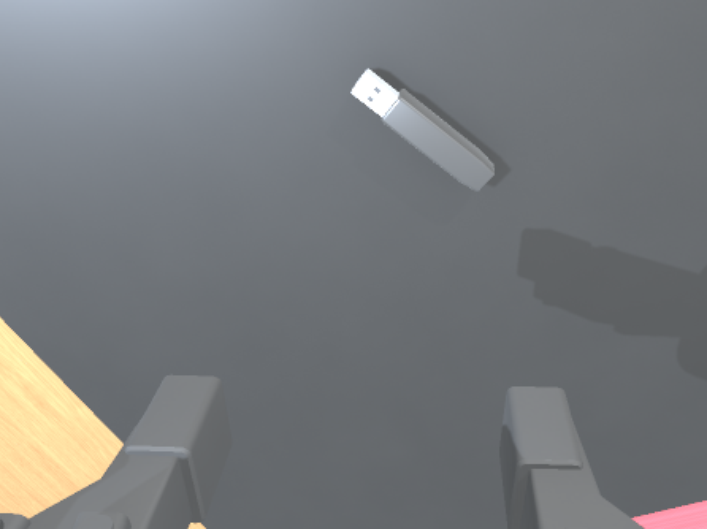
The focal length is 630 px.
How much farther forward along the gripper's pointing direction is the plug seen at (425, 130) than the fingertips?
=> ~9.8 cm
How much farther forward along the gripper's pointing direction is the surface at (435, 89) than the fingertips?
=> ~10.8 cm
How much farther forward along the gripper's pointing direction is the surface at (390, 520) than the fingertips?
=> ~11.0 cm
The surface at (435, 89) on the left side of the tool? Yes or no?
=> no
